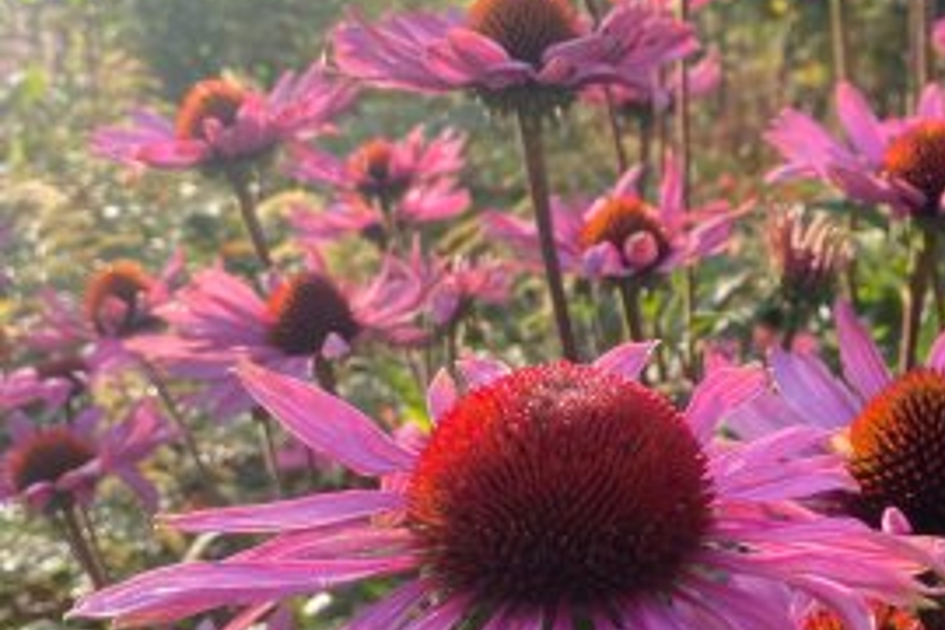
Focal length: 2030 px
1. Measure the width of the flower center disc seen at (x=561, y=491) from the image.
Edge to edge, the flower center disc seen at (x=561, y=491) spans 4 cm.
